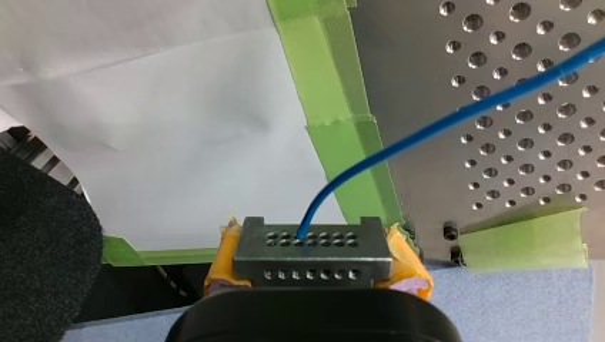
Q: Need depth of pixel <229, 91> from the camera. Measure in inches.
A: 10.4
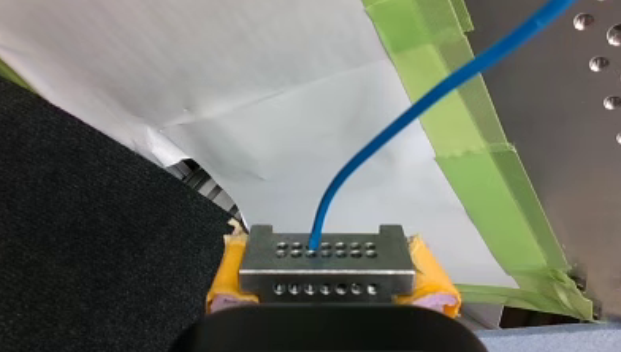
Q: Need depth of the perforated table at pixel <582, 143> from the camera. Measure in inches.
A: 8.8
